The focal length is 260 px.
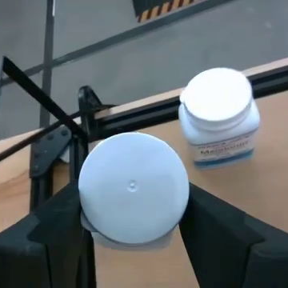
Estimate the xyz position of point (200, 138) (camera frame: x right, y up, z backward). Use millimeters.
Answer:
(37, 3, -181)

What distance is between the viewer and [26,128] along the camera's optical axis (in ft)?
4.63

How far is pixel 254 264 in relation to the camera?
6.1 centimetres

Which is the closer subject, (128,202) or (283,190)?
(128,202)

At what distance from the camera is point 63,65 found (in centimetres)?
154.1

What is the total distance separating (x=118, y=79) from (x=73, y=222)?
1.35m

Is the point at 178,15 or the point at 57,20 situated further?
the point at 57,20

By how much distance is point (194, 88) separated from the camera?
17.2 centimetres

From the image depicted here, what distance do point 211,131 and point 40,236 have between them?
5.38 inches

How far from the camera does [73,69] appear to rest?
4.941 feet

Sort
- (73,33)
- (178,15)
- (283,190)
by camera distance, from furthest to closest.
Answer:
(73,33) > (178,15) > (283,190)

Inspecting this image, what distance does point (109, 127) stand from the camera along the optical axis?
30.6 centimetres

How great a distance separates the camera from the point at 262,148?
0.23 meters

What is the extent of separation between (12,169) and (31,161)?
0.06 metres

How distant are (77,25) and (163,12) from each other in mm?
573

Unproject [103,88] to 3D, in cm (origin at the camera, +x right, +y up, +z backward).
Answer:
(-22.1, 29.9, -138.0)

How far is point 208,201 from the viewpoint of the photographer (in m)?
0.09
